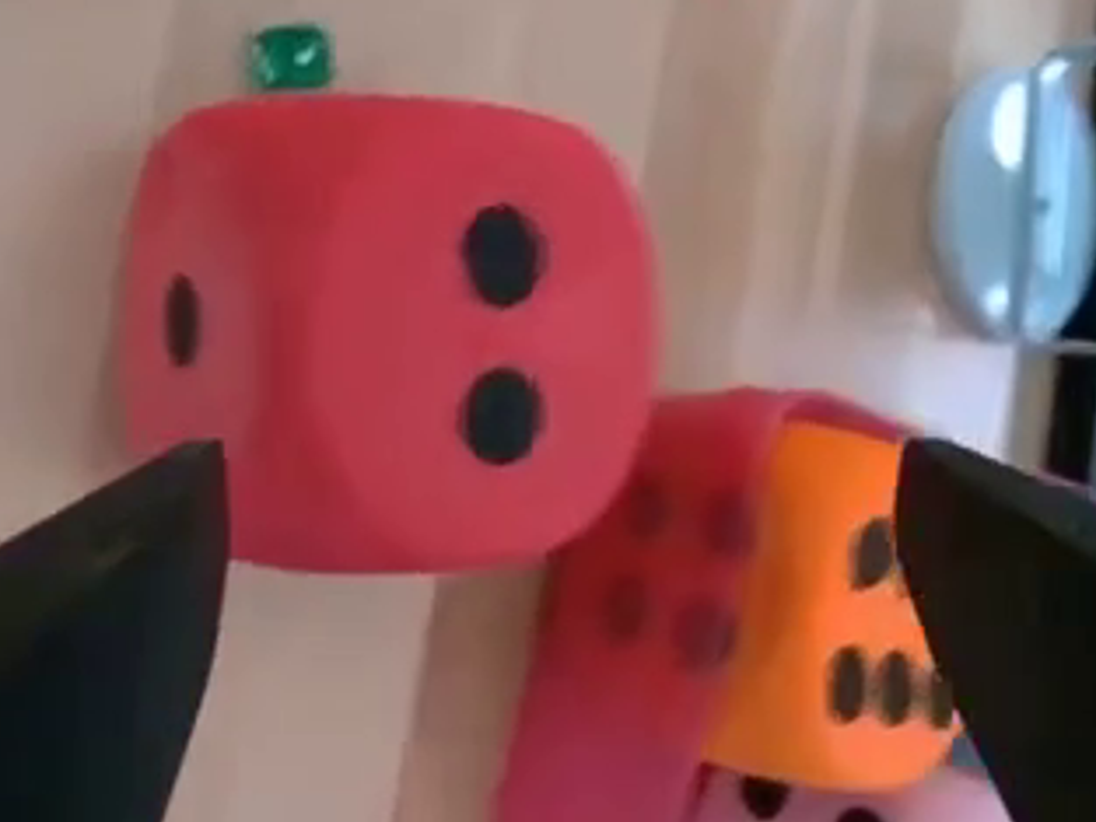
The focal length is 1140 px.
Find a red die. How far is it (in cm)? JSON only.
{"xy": [379, 330], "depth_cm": 17.8}
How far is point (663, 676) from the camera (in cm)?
26.9
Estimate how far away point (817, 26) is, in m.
0.363
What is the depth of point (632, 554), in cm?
28.1
